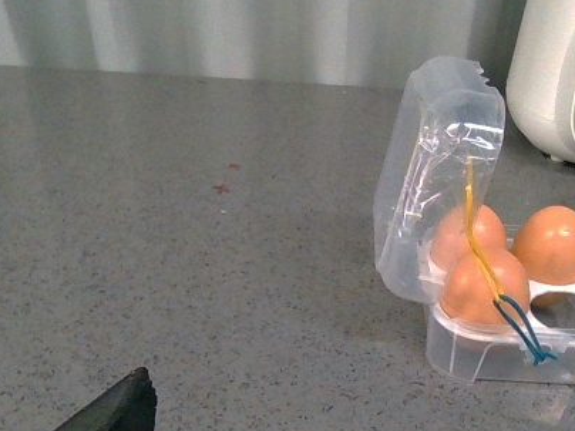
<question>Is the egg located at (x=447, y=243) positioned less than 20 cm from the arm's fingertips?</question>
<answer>yes</answer>
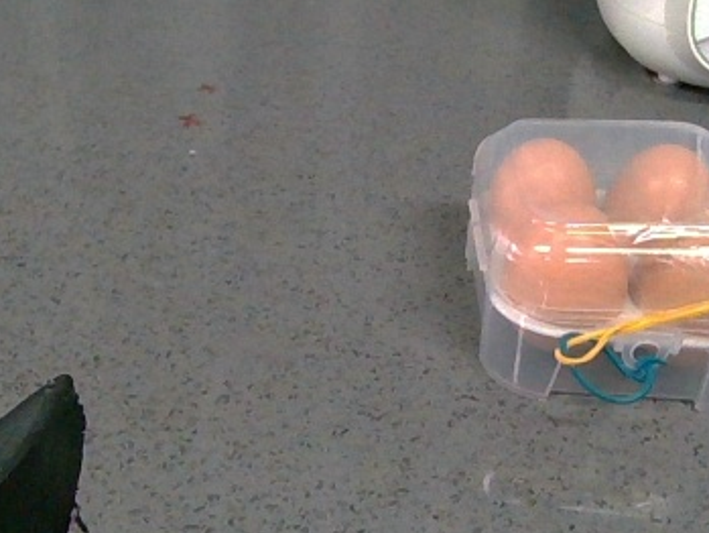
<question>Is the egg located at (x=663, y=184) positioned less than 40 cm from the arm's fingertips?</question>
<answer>yes</answer>
